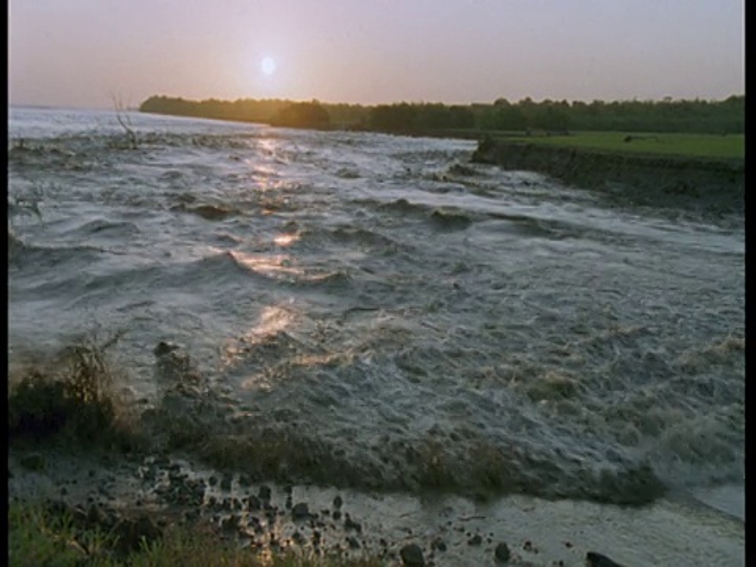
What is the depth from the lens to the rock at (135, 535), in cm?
487.1
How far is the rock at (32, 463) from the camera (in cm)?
603.5
